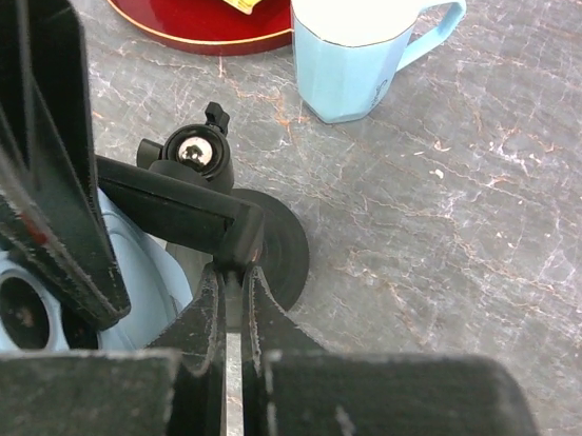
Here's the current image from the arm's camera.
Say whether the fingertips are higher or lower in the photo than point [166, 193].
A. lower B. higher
A.
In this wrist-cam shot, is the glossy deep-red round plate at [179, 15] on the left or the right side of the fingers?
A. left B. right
A.
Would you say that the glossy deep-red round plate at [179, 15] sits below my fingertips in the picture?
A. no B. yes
A.
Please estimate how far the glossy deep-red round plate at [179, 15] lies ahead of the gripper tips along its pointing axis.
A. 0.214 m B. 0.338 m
B.
